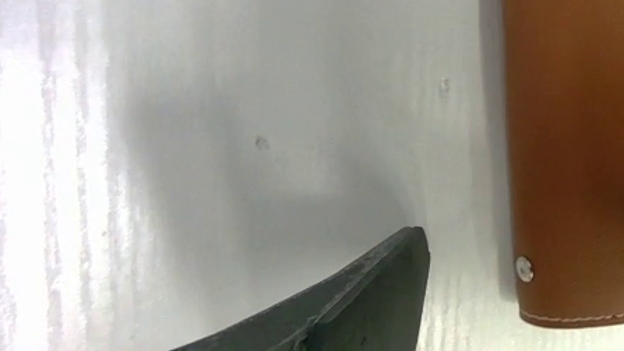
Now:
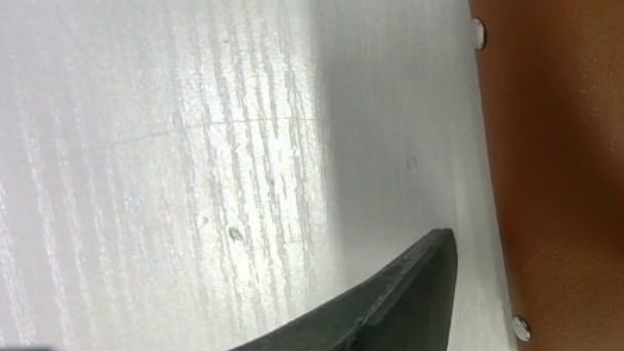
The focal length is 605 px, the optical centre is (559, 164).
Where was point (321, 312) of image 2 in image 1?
on the gripper
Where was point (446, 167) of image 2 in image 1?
[474, 92]
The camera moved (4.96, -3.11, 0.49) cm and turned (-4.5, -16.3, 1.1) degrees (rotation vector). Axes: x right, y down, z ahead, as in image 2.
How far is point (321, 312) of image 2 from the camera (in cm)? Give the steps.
In image 1: it moves with the camera, so can't triangulate
Estimated depth ~ 9.2 cm
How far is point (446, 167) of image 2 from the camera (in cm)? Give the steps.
In image 1: (474, 92)
Lens distortion: small
Without the rotation = (474, 92) rotated by (4.5, 16.3, -1.1) degrees = (646, 43)
Shift in x = 646 - 446 = 200 px
Pixels from centre = 646 - 559 = 87 px
Depth = (focal length * move right - pixels from centre * move ahead) / shift = (605 * 4.96 - 87 * 0.49) / 200 = (3000.8 - 42.63) / 200 = 2958.17 / 200 = 14.8 cm
